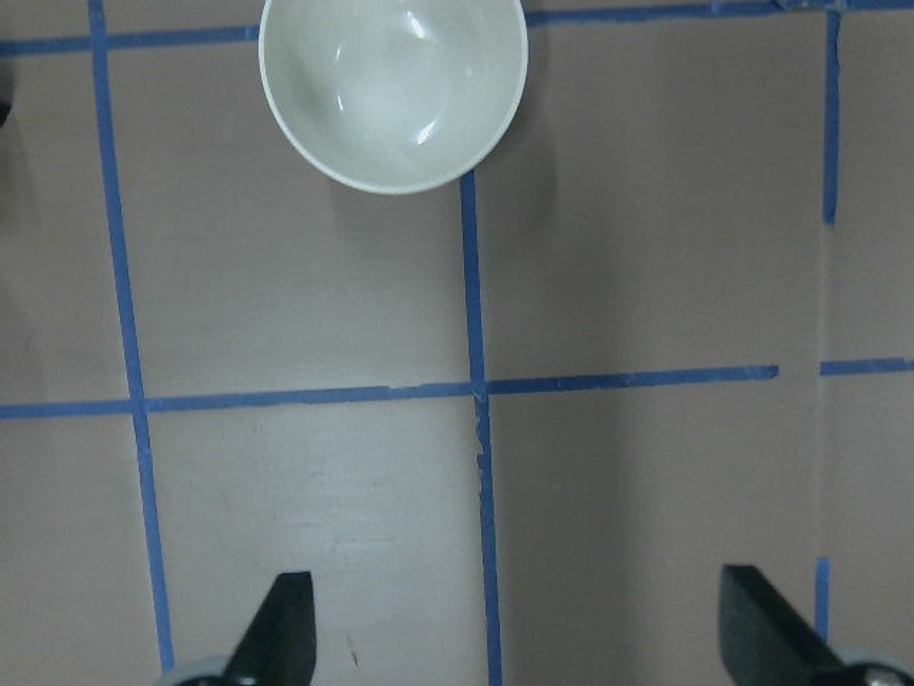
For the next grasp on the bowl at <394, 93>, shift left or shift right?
left

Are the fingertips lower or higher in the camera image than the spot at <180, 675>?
higher

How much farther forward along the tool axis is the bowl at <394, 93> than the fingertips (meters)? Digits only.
0.301

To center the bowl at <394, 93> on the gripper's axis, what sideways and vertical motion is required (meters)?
left: 0.058, up: 0.191

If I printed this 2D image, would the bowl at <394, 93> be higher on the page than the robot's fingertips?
yes

